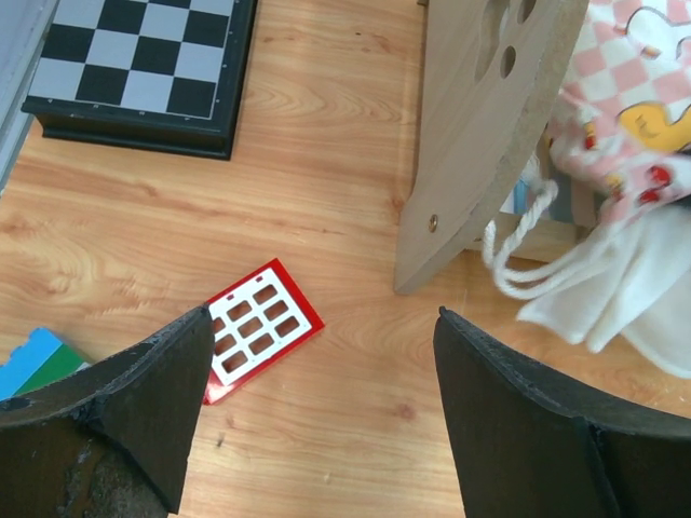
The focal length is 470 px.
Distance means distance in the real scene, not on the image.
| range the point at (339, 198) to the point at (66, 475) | 36 centimeters |
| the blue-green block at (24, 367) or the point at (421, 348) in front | the blue-green block at (24, 367) |
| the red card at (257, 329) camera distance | 33 centimeters |
